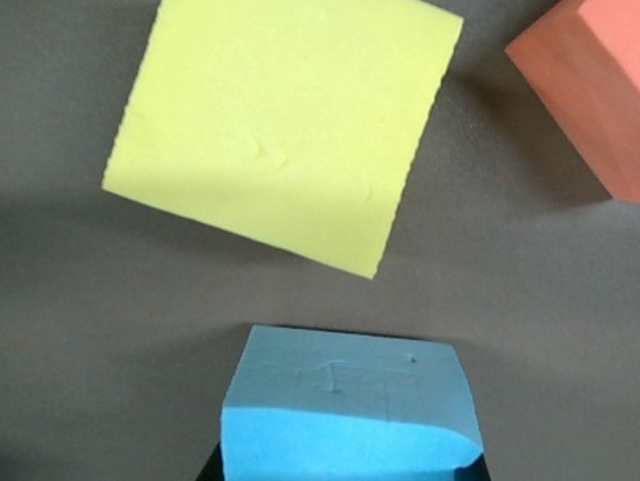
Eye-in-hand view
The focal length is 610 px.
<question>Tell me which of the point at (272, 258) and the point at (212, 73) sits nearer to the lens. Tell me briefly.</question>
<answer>The point at (212, 73).</answer>
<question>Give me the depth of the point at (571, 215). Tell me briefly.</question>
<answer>Roughly 19.3 centimeters from the viewpoint.</answer>
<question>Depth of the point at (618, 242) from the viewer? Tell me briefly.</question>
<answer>19.4 centimeters, roughly.</answer>
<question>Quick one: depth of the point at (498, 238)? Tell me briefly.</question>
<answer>Somewhere near 19.4 centimeters.</answer>
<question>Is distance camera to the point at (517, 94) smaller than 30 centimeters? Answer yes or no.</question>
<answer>yes</answer>
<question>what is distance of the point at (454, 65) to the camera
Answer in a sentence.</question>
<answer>The camera is 18.7 centimeters from the point at (454, 65).</answer>
